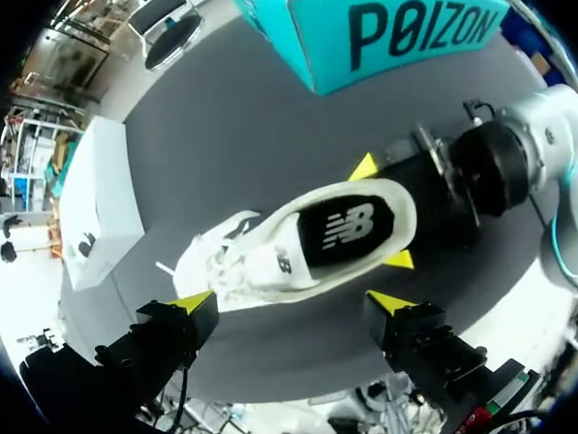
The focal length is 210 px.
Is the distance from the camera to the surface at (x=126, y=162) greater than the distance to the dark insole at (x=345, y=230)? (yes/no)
yes
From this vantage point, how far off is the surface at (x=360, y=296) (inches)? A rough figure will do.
9 inches
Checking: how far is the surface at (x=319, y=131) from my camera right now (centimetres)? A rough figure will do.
23 centimetres
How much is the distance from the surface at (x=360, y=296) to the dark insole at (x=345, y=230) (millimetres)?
97 millimetres
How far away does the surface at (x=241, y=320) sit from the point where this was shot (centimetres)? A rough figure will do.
27 centimetres
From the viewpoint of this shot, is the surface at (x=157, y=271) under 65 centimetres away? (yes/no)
yes
